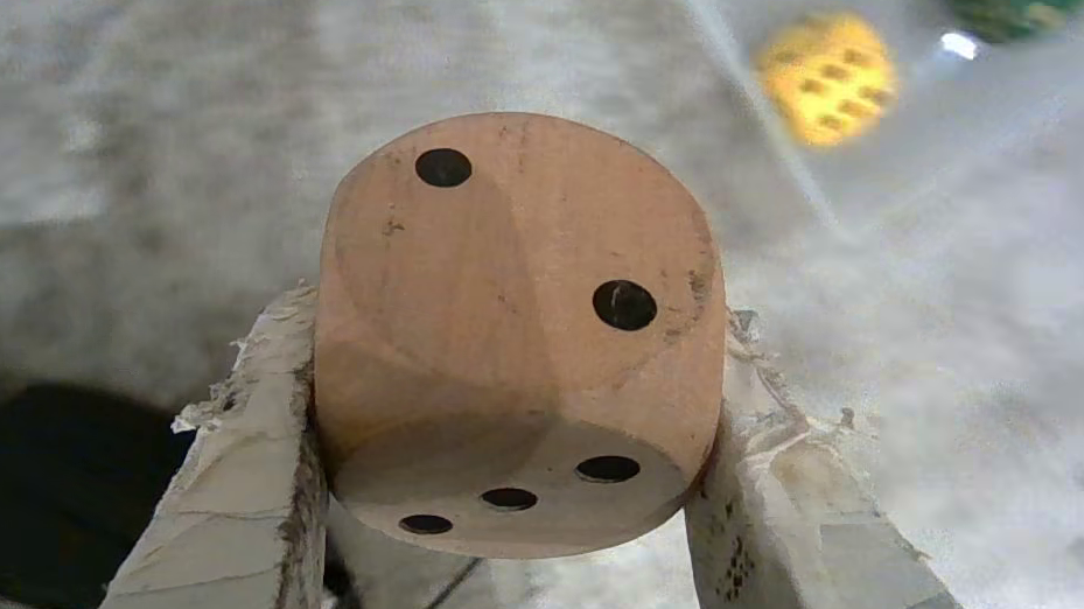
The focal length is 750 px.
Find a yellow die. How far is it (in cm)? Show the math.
Pixel: (826, 77)
Endpoints: (776, 107), (885, 49)
Apparent size = √((885 - 776)² + (107 - 49)²) = 123 px
Real size ≈ 5.7 cm
Depth = focal length × real size / apparent size = 750 × 5.7 / 123 = 34.8 cm
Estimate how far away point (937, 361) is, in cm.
51.5
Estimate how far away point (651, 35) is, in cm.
40.2
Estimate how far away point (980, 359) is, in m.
0.517
